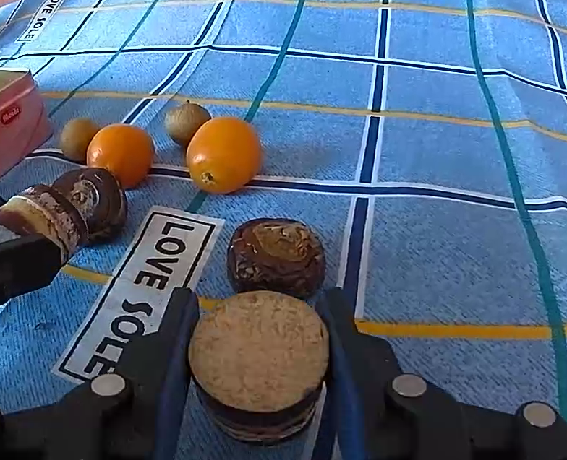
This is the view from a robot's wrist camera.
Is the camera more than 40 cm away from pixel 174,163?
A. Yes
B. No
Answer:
B
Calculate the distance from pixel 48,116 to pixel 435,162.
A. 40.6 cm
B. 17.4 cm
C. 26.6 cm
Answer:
C
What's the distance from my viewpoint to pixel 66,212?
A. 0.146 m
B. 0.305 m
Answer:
A
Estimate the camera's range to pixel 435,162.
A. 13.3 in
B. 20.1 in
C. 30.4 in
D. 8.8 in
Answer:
D
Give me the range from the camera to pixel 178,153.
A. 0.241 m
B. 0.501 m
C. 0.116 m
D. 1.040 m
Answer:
A
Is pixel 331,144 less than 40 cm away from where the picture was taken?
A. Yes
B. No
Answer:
A
